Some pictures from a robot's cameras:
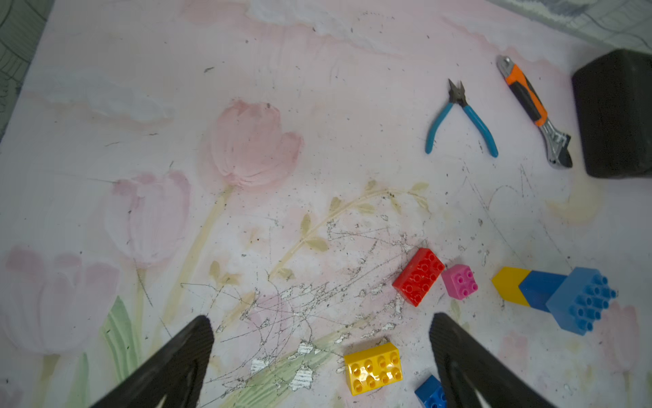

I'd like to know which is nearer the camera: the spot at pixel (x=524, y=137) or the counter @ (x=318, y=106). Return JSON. {"result": "counter @ (x=318, y=106)"}
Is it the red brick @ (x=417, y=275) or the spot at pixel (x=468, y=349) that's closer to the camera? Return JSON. {"result": "spot at pixel (x=468, y=349)"}
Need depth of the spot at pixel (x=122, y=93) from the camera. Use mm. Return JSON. {"result_mm": 263}
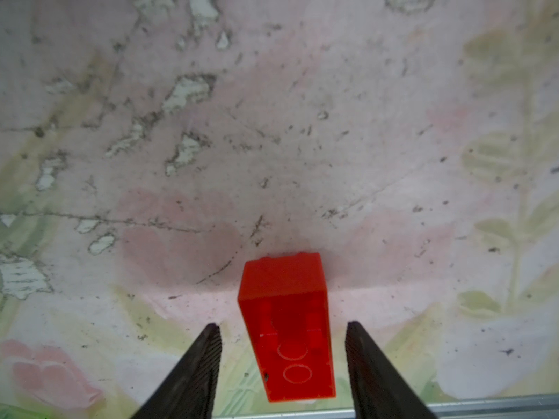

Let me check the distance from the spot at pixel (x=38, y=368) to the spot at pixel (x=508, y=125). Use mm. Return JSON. {"result_mm": 260}
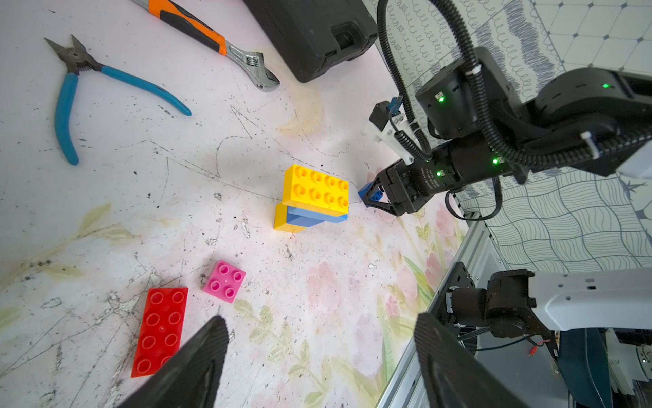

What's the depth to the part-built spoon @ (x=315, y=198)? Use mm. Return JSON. {"result_mm": 208}
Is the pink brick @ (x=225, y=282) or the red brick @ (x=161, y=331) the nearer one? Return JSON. {"result": "red brick"}
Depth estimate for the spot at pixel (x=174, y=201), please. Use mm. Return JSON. {"result_mm": 248}
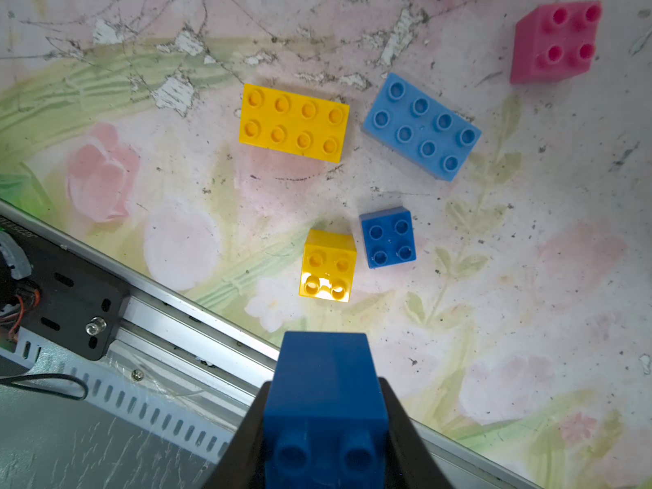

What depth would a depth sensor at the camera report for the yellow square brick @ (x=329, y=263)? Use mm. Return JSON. {"result_mm": 164}
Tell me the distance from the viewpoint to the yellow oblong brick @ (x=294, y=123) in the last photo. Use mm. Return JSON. {"result_mm": 162}
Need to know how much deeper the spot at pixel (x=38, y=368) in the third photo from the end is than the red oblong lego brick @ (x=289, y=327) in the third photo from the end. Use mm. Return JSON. {"result_mm": 58}
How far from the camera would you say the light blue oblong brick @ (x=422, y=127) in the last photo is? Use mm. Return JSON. {"result_mm": 161}
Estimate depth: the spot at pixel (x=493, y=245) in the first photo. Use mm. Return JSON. {"result_mm": 337}
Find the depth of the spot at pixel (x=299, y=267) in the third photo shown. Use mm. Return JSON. {"result_mm": 309}
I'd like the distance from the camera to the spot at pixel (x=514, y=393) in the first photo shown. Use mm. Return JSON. {"result_mm": 59}
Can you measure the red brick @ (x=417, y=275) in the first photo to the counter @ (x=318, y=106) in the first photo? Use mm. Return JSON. {"result_mm": 243}
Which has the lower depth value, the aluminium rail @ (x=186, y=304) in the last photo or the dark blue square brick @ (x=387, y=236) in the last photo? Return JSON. {"result": "dark blue square brick"}
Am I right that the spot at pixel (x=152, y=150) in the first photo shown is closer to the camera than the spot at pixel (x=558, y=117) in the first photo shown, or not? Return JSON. {"result": true}
